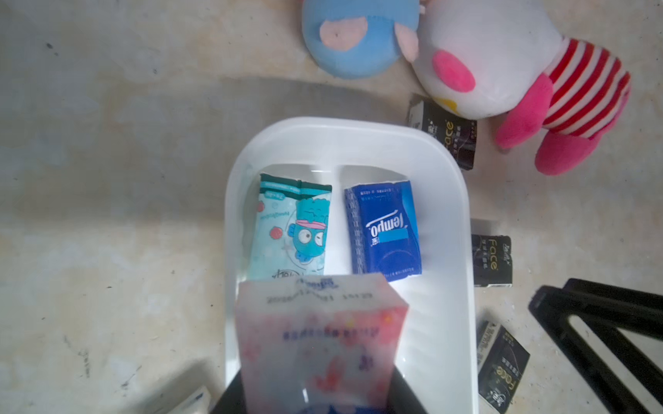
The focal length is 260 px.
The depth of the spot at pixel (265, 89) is 21 cm.
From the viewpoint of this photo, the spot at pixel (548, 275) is 30 cm away.
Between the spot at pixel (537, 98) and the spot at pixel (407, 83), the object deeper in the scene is the spot at pixel (407, 83).
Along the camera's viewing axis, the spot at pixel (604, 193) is 35 cm out.
